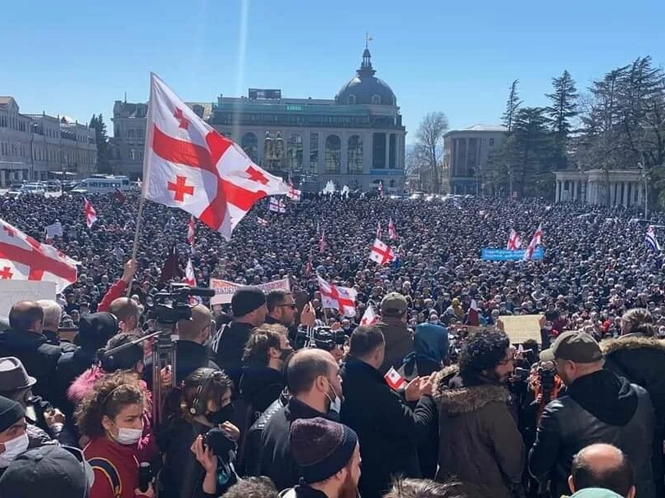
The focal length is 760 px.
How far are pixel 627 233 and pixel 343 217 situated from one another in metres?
11.9

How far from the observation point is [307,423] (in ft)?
8.29

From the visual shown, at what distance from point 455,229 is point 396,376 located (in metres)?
24.5

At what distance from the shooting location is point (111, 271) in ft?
50.6

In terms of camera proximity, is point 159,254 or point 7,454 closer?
point 7,454

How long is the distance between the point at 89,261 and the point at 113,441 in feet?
47.8

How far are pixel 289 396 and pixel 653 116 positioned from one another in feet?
166

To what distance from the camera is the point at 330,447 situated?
2.45 metres

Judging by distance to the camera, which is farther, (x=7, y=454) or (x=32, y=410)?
(x=32, y=410)

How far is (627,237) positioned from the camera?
2546cm

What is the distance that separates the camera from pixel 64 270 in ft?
26.9

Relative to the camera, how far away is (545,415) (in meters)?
3.27

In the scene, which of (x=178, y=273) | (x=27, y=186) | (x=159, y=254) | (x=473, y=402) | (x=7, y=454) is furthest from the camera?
(x=27, y=186)

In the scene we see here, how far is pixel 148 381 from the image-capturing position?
3.83m

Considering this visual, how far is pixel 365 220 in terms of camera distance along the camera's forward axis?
32.3 meters

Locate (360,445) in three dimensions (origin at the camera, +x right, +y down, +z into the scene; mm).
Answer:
(122, 862, 3336)

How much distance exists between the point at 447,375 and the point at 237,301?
1519 mm

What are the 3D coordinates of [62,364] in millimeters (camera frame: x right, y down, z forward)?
(-1474, 630, 4230)

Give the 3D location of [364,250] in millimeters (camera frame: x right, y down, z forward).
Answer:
(903, 35, 21450)

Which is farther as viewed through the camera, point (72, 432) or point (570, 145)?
point (570, 145)

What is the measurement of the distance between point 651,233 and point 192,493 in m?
18.8

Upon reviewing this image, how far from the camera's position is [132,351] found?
3739mm

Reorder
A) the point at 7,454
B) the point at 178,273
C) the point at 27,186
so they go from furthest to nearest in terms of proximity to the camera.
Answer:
the point at 27,186, the point at 178,273, the point at 7,454
